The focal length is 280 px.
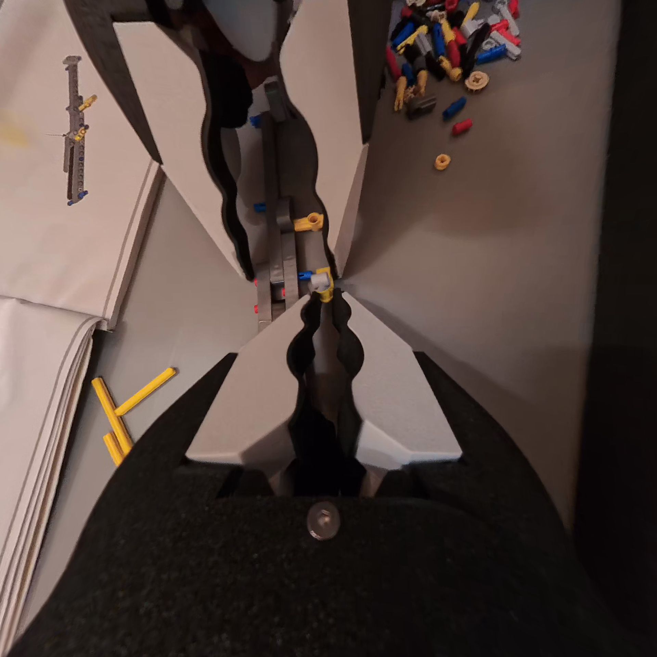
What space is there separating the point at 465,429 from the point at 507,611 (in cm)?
3.5

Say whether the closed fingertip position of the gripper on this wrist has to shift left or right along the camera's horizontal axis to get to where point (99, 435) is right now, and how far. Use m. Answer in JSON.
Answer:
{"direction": "left", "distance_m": 0.131}

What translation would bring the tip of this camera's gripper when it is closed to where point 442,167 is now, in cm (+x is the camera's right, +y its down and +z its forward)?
(6.5, -7.7, 0.5)

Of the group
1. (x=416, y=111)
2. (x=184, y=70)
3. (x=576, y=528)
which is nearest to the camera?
(x=184, y=70)

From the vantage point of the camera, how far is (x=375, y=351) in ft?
0.32

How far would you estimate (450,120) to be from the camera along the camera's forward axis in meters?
0.17

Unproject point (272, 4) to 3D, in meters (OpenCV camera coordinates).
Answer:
(-0.021, -0.122, 0.104)

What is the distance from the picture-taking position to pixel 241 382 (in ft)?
0.28

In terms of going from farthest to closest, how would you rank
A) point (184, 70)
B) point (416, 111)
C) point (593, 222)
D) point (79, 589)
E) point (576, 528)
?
point (416, 111), point (593, 222), point (576, 528), point (184, 70), point (79, 589)

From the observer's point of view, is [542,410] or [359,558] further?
[542,410]

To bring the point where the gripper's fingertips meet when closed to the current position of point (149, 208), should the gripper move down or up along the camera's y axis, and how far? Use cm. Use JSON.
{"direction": "up", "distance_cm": 6.4}

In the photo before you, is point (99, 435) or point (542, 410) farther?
point (99, 435)

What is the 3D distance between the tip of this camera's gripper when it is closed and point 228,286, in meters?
0.06

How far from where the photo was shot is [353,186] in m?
0.12

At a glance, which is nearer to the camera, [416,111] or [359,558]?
[359,558]

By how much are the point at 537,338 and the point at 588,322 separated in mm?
25

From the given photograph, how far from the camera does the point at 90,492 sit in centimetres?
15.1

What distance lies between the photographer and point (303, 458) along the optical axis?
0.457 feet

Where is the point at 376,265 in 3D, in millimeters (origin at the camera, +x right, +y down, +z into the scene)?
(27, -36, 155)

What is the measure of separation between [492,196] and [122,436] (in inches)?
9.58

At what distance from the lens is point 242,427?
71mm

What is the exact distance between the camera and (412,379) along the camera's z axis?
8.5 cm

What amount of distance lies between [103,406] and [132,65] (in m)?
0.16

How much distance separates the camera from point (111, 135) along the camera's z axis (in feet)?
0.64

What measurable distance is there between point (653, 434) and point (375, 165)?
18.1 centimetres

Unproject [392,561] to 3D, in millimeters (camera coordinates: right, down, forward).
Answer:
(10, 38, 45)

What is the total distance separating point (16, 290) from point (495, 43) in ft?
1.11
